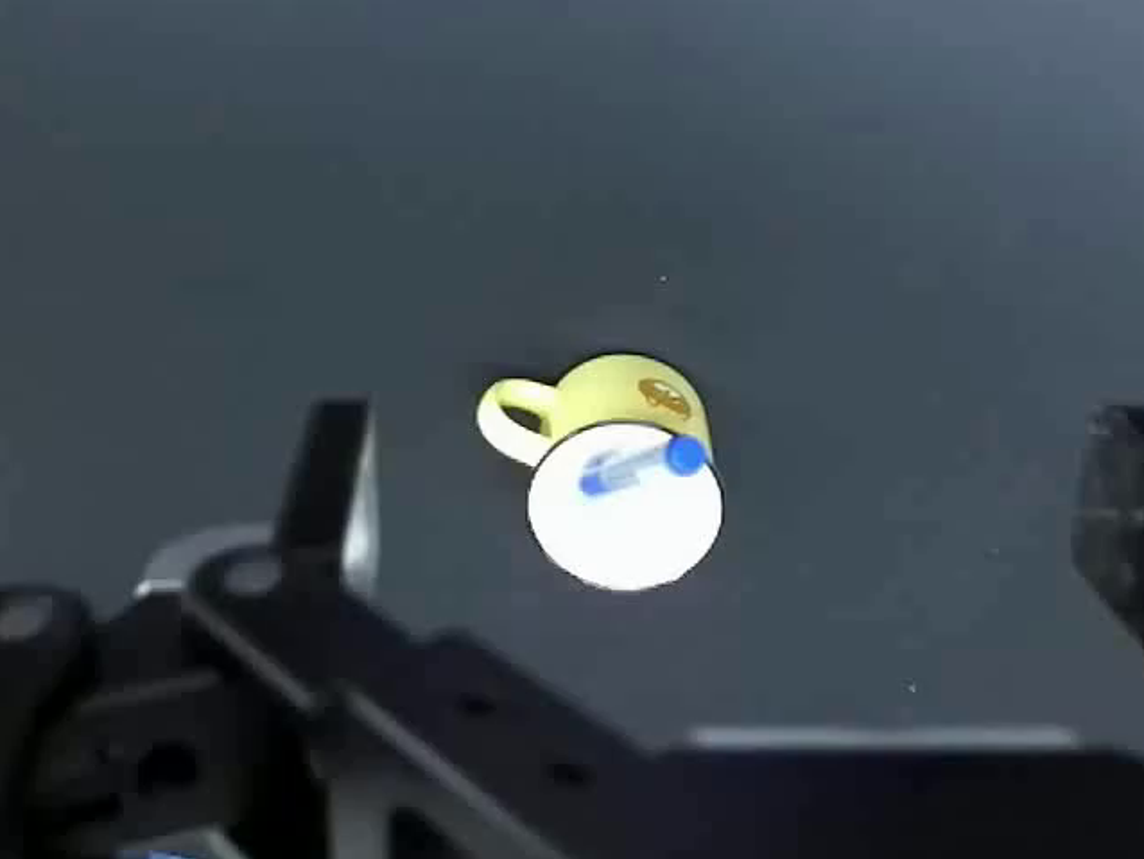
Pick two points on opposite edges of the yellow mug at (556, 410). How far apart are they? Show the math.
True size: about 11.5 cm
Opposite edges: (477, 415), (701, 401)
Apparent size = sqrt((701 - 477)^2 + (415 - 401)^2) = 224 px
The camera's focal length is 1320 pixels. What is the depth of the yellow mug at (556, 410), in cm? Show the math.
Distance from the camera = focal length * true size / apparent size = 1320 * 11.5 / 224 = 67.8 cm
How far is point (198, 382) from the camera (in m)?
0.725
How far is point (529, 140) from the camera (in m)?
0.651
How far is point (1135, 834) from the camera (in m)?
0.087
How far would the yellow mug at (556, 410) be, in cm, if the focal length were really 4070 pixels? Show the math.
Distance from the camera = focal length * true size / apparent size = 4070 * 11.5 / 224 = 209.0 cm
